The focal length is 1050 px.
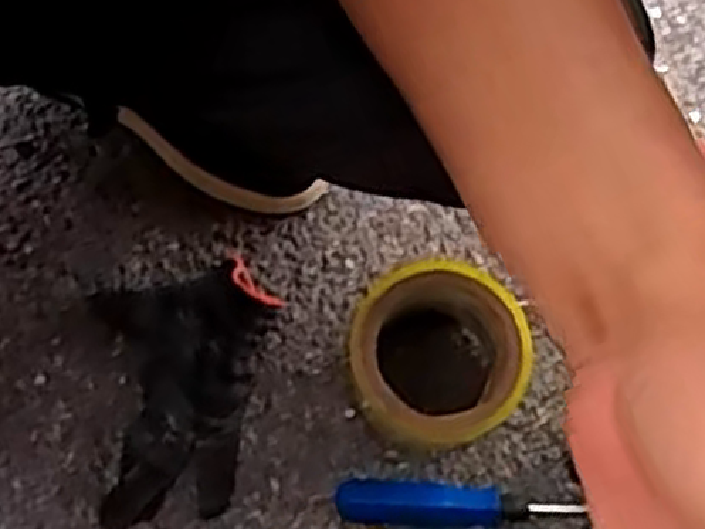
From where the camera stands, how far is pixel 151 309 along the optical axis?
0.721 m

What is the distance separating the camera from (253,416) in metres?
0.705

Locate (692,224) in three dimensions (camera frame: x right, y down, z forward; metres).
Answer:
(0.088, -0.010, 0.276)

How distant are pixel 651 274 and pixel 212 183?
0.492 metres

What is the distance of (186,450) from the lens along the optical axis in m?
0.688

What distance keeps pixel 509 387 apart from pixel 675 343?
356 mm

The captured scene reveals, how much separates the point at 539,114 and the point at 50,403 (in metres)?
0.502

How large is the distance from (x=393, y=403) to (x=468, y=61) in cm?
31.4

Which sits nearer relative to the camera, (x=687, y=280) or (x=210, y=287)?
(x=687, y=280)

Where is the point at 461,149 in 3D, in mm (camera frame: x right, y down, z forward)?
(34, -36, 325)

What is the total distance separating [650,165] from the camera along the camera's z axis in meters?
0.290

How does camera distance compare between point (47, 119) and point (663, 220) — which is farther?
point (47, 119)

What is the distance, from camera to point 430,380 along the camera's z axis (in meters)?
0.714

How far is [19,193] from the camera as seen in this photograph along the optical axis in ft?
2.554

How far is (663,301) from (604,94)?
6.8 cm

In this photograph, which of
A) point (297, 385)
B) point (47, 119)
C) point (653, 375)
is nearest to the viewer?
point (653, 375)

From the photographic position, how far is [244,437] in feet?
2.295

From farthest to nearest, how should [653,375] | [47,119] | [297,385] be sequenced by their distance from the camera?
[47,119]
[297,385]
[653,375]

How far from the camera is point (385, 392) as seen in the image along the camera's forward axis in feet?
1.995

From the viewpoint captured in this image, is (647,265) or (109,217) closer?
(647,265)

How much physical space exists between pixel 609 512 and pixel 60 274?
0.552 metres

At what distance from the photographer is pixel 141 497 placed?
675 mm

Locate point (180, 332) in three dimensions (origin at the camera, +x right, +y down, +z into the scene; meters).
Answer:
(-0.117, 0.046, 0.711)
